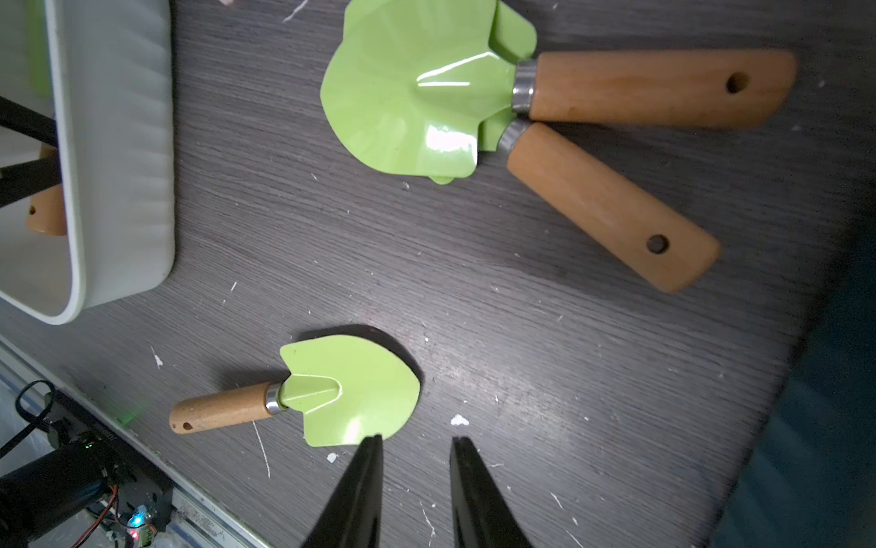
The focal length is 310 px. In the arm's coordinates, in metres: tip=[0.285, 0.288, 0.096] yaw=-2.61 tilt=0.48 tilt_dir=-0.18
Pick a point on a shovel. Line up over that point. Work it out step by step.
Shovel: at (351, 385)
Where the gripper would land: (480, 350)
Offset right in the image ≈ -0.078 m
Offset up in the image ≈ -0.030 m
Image right, in the arm's axes = (cos(yaw), sin(yaw)) = (cos(-2.61), sin(-2.61)) = (-0.862, -0.507)
Image up, in the arm's axes = (-sin(yaw), cos(yaw)) = (0.507, -0.862)
Move = offset right × image right + offset up × image up = -0.078 × (-0.862, -0.507) + (-0.030) × (0.507, -0.862) = (0.052, 0.065) m
Target = tip + move = (0.285, 0.288) + (0.052, 0.065) = (0.337, 0.353) m
Length of the move = √(0.052² + 0.065²) = 0.083 m
Lined up to begin with (within 0.02 m)? 0.083 ≥ 0.02, so no
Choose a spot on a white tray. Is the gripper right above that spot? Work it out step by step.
White tray: at (123, 200)
Where the gripper would land: (480, 350)
Offset right in the image ≈ -0.220 m
Offset up in the image ≈ 0.077 m
Image right, in the arm's axes = (cos(yaw), sin(yaw)) = (cos(-2.61), sin(-2.61)) = (-0.862, -0.507)
Image up, in the arm's axes = (-sin(yaw), cos(yaw)) = (0.507, -0.862)
Move = offset right × image right + offset up × image up = -0.220 × (-0.862, -0.507) + 0.077 × (0.507, -0.862) = (0.229, 0.045) m
Target = tip + move = (0.285, 0.288) + (0.229, 0.045) = (0.514, 0.333) m
Length of the move = √(0.229² + 0.045²) = 0.233 m
Lined up (within 0.02 m)? 0.233 ≥ 0.02, so no
